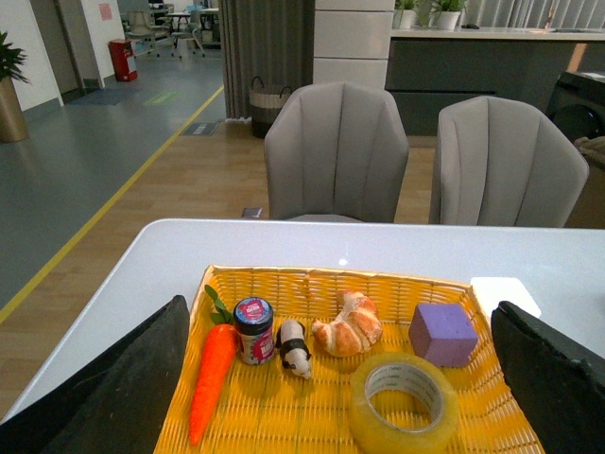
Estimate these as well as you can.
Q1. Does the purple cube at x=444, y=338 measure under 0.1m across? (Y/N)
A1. Y.

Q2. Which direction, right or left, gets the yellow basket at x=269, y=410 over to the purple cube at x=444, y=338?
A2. Right.

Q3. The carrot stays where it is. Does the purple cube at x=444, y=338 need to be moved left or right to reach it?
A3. Left.

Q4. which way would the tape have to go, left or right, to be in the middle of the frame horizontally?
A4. Left.

